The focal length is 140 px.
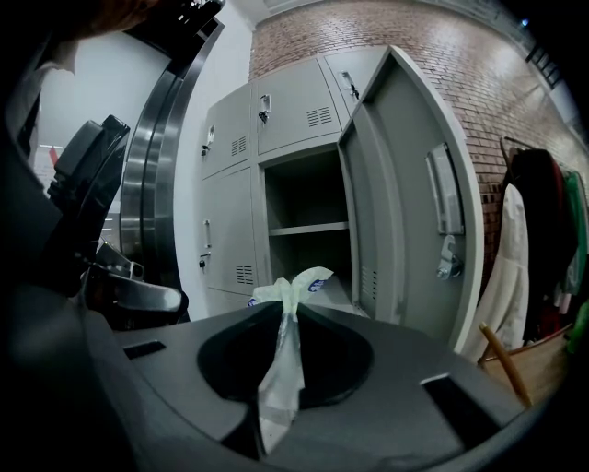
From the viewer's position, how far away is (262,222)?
410 mm

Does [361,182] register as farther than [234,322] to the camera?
Yes

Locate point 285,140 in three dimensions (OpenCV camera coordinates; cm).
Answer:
(-2.3, -28.2, 37.0)

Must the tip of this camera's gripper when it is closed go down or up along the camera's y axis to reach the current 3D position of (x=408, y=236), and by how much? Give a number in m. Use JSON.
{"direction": "up", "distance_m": 0.051}

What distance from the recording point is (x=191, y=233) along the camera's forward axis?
526 millimetres

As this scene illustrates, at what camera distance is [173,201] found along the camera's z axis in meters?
0.438

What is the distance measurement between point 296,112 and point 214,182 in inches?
15.12

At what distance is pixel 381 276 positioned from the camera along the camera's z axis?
21.3 cm

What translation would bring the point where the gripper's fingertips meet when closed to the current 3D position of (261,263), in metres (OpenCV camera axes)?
(-0.089, 0.033, 0.304)

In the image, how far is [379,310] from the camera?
0.214 meters

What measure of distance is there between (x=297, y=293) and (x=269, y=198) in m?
0.442

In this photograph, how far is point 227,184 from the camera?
1.485 feet

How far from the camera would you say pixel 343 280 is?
0.503 m

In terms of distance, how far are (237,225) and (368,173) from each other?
15.52 inches

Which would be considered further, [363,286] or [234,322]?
[363,286]

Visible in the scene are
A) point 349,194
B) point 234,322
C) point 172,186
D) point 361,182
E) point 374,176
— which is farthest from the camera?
point 172,186

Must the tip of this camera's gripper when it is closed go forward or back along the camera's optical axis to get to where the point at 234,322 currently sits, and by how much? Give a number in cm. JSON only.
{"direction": "back", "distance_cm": 4.0}

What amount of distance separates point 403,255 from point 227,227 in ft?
1.594

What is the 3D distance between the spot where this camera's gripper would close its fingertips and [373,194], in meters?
0.217

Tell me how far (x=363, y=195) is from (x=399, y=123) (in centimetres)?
15.3

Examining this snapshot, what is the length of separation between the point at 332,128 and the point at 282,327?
44.4 centimetres

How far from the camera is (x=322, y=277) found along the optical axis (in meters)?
0.129

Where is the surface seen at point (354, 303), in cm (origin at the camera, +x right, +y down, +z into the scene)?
(15.4, 17.4, 31.2)

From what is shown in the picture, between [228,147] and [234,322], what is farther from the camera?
[228,147]

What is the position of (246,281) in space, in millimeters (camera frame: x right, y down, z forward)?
(-157, 156, 435)

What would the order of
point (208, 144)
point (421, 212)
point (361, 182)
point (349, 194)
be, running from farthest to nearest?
1. point (208, 144)
2. point (349, 194)
3. point (361, 182)
4. point (421, 212)

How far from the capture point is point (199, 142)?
529mm
